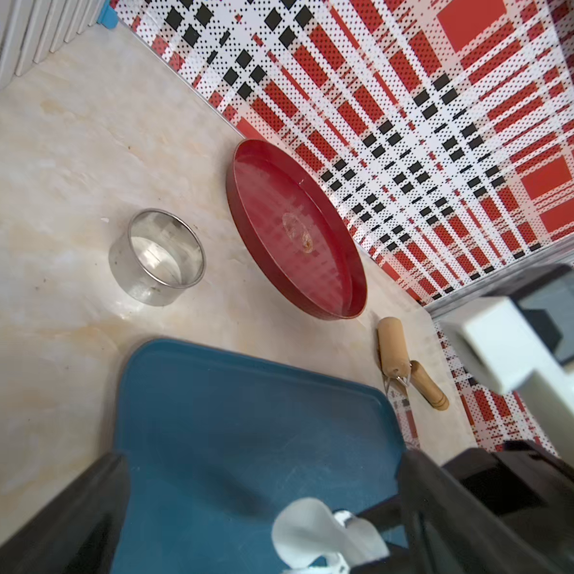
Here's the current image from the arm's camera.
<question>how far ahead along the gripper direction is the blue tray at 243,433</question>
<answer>about 122 mm</answer>
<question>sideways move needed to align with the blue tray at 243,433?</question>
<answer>left 13 mm</answer>
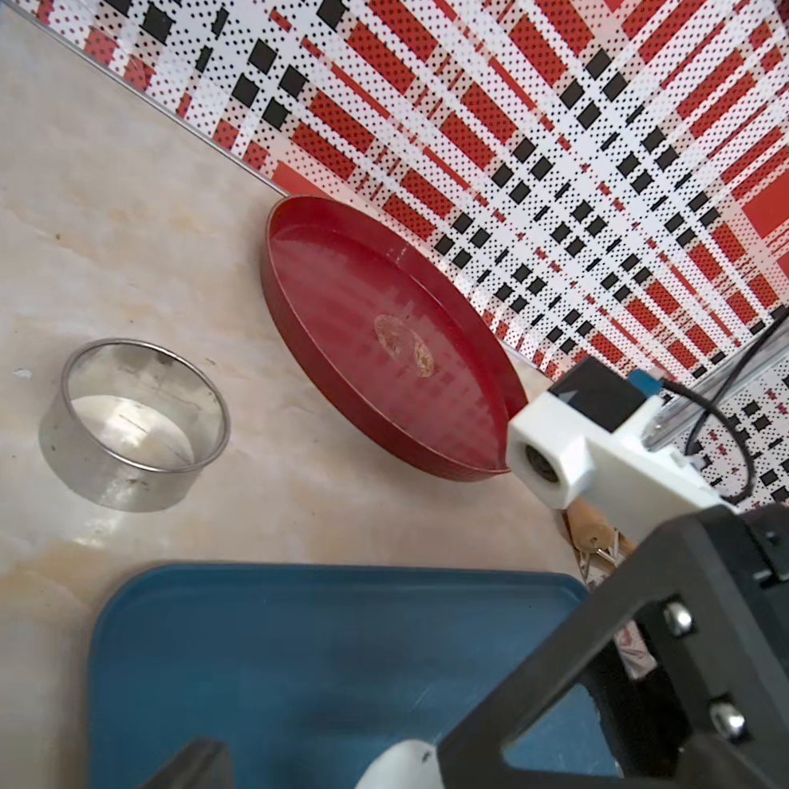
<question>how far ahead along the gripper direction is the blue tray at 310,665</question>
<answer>about 124 mm</answer>
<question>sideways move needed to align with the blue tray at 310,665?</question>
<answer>left 65 mm</answer>
